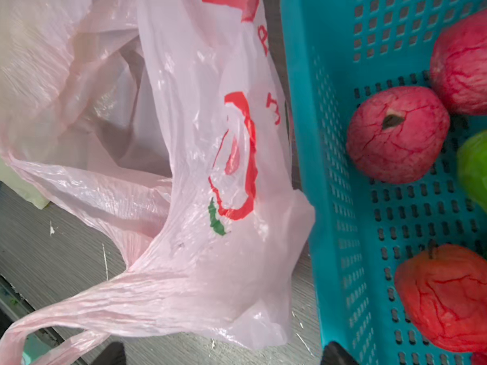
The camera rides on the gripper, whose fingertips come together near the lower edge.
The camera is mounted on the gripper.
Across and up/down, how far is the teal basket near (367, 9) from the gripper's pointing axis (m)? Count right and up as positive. (0.097, 0.115)
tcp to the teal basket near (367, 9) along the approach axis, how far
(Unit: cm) 17.3
